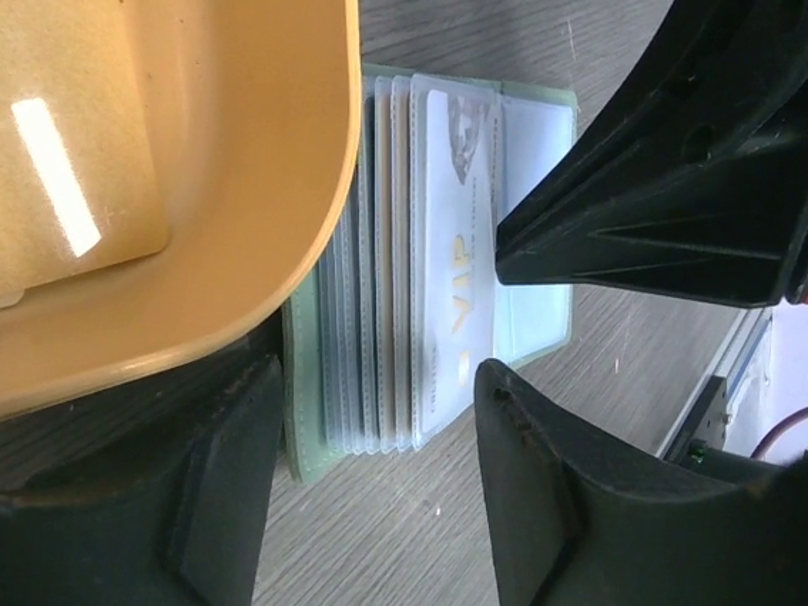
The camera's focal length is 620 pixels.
Which side would I find the yellow dish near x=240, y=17 on relative to my fingers, left or right? -> I'm going with left.
how far in front of the tool tip is the yellow dish, along the approach -> About 27 mm, forward only.
